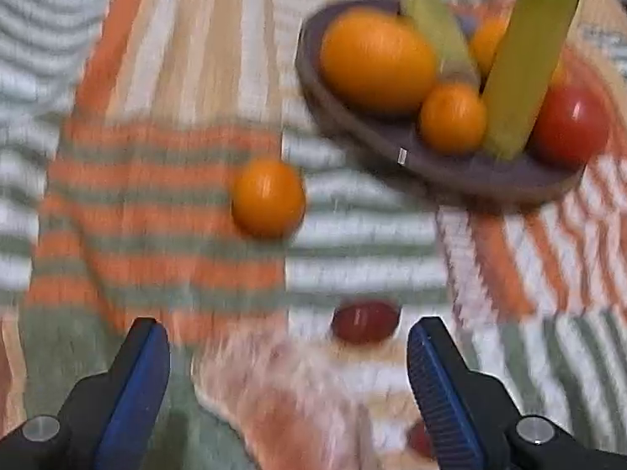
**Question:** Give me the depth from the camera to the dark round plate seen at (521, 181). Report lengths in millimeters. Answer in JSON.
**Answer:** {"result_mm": 268}

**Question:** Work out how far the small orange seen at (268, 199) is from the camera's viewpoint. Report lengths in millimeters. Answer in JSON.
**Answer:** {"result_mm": 222}

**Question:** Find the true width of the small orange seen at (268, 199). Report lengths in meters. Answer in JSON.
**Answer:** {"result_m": 0.033}

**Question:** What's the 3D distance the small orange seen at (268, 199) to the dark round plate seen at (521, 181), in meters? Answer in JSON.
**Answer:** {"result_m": 0.145}

